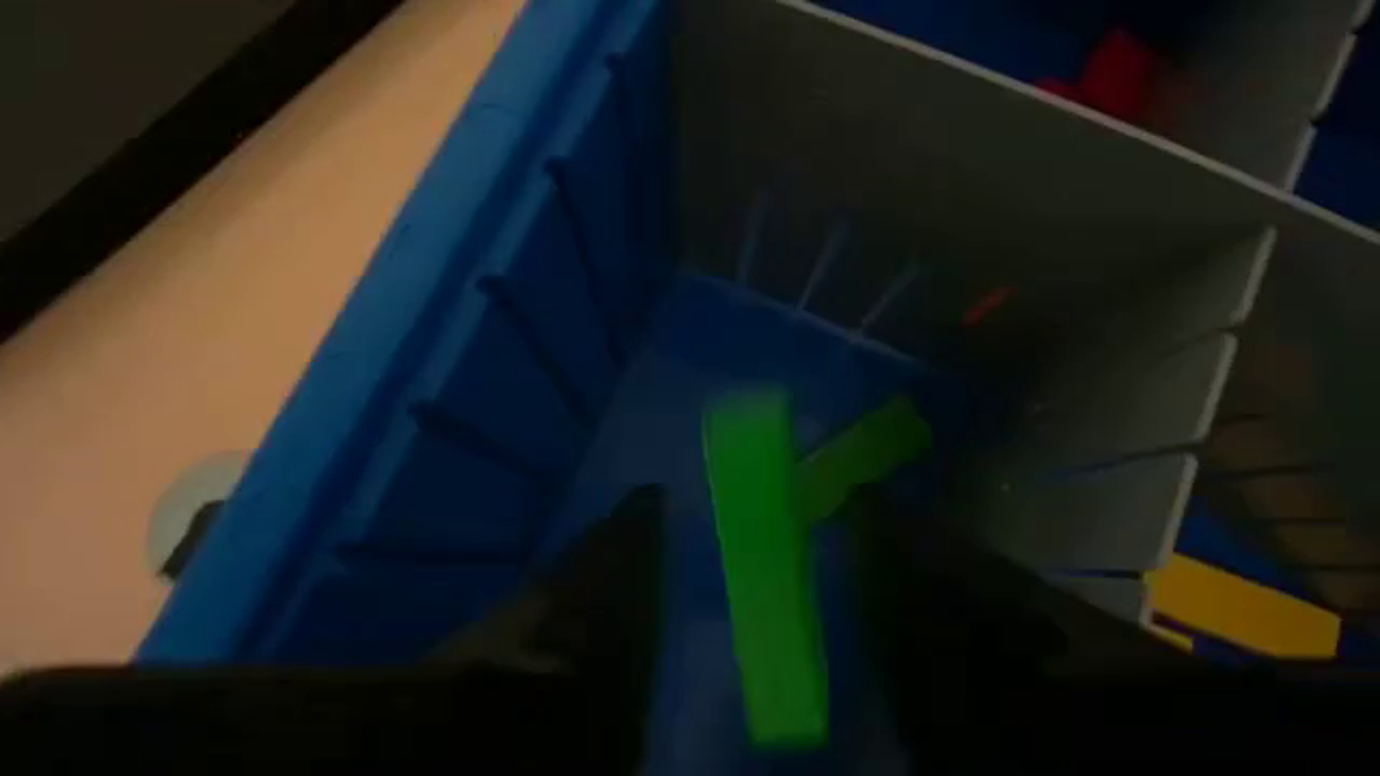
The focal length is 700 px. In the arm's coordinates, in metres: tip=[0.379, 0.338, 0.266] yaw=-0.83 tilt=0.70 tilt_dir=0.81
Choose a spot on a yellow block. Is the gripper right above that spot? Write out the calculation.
Yellow block: pixel (1230, 606)
Where the gripper would land: (748, 601)
Offset right in the image ≈ 0.216 m
Offset up in the image ≈ -0.004 m
Image right, in the arm's axes = (cos(yaw), sin(yaw)) = (cos(-0.83), sin(-0.83)) = (0.675, -0.738)
Image up, in the arm's axes = (-sin(yaw), cos(yaw)) = (0.738, 0.675)
Move = offset right × image right + offset up × image up = 0.216 × (0.675, -0.738) + (-0.004) × (0.738, 0.675) = (0.143, -0.162) m
Goal = tip + move = (0.379, 0.338) + (0.143, -0.162) = (0.522, 0.176) m
Length of the move = √(0.143² + (-0.162)²) = 0.216 m
Lined up (within 0.02 m)? 0.216 ≥ 0.02, so no
